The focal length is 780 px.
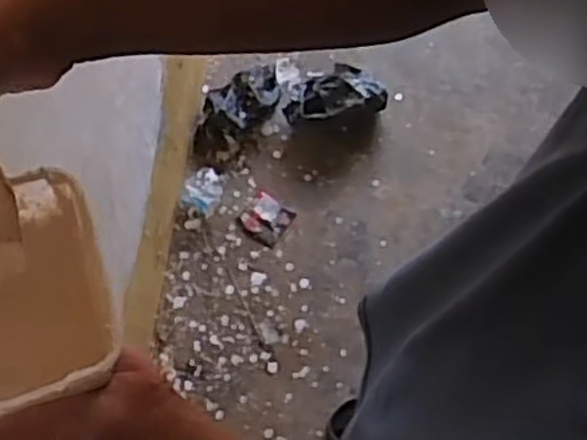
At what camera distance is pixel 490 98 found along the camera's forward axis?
1.64 metres

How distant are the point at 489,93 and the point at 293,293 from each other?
0.59m

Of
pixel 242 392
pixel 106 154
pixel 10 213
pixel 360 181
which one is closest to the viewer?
pixel 10 213

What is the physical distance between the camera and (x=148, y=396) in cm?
39.9

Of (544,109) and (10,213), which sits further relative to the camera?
(544,109)

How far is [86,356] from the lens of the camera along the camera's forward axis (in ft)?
1.38

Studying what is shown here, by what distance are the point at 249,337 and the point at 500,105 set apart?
0.71 m

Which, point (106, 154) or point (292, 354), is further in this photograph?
point (292, 354)

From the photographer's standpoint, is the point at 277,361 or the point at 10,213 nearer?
the point at 10,213

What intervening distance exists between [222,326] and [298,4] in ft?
3.72

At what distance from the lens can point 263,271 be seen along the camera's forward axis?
4.992ft

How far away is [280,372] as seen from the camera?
1455 millimetres

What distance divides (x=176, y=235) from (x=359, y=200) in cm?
37.0

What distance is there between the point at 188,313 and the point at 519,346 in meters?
1.20

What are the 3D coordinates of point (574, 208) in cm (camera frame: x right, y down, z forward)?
(11.0, -0.4, 31.4)

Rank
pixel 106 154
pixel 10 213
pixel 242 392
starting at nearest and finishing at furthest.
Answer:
pixel 10 213, pixel 106 154, pixel 242 392

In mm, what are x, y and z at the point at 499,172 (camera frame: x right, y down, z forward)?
(410, -95, 1582)

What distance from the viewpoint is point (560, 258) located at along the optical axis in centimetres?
31.9

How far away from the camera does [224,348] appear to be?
1469mm

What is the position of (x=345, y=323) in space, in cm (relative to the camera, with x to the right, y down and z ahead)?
(9.8, 19.5, 147.4)

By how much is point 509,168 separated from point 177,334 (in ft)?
2.41

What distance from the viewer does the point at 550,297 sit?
319 millimetres

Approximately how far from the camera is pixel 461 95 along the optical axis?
1634 millimetres
